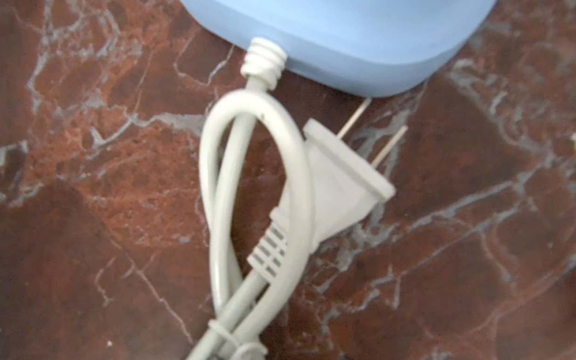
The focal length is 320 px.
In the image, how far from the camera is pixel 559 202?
0.101 m

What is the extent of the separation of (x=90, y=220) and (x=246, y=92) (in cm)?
7.7

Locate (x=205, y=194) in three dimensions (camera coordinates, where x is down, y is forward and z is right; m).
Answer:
(0.004, 0.101, -0.027)

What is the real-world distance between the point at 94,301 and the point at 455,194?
5.09 inches

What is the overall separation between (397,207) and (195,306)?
75 mm

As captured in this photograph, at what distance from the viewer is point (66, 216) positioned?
0.374ft

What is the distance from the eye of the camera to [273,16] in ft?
0.273

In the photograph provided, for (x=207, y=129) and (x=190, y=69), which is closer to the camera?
(x=207, y=129)

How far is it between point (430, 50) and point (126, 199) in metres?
0.106

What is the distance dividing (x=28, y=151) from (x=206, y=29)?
0.080 metres

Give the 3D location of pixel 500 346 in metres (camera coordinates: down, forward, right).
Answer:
(0.048, 0.100, 0.066)

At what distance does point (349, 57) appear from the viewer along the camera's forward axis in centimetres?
8.4

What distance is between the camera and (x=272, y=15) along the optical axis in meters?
0.083

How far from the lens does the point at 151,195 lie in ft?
0.366

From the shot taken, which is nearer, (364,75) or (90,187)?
(364,75)

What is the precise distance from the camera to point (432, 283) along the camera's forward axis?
10.2 cm

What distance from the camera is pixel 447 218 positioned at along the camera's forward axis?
10.3 centimetres

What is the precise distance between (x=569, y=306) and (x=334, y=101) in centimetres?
9.3

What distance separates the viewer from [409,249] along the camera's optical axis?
0.103 metres

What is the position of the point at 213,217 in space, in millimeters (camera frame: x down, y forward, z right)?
(11, 98, -23)
